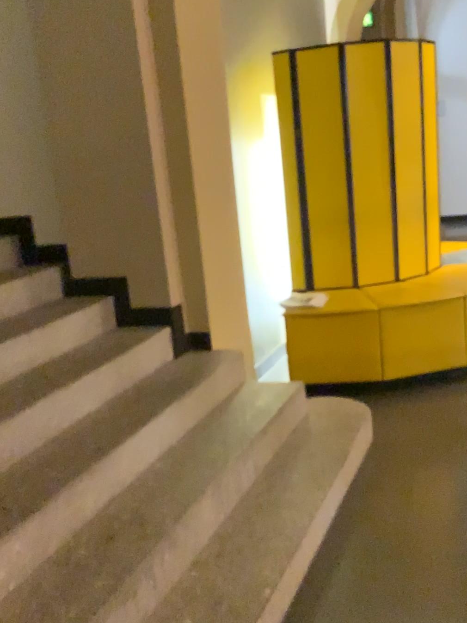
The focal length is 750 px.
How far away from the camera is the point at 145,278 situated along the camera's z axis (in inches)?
142

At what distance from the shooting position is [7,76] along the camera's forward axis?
12.3 feet

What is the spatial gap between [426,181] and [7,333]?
2.78 metres

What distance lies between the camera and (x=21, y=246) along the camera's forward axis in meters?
3.85

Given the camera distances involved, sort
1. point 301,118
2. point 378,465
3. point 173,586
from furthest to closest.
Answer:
point 301,118
point 378,465
point 173,586

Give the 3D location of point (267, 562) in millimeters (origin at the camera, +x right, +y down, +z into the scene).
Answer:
(106, 787, 2319)

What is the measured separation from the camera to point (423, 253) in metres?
4.78

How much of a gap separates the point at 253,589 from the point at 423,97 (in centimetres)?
341

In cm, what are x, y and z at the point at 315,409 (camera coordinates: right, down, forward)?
(40, 48, 360)

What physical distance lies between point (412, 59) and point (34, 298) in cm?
269

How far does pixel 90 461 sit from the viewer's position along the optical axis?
249 cm

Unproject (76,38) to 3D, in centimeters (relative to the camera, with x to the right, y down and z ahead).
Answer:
(-71, -123, 339)

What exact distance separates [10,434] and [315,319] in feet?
6.79

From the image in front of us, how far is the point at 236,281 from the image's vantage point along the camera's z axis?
398 centimetres

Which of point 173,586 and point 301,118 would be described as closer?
point 173,586

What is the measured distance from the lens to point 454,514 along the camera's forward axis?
2.77 meters

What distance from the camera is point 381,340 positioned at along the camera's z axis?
414 cm

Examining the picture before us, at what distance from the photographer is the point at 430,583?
92.6 inches

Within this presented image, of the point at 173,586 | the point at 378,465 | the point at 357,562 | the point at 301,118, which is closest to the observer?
the point at 173,586

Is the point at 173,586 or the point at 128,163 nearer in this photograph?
the point at 173,586

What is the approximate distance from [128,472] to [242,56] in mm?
2867

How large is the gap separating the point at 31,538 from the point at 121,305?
1.66 metres
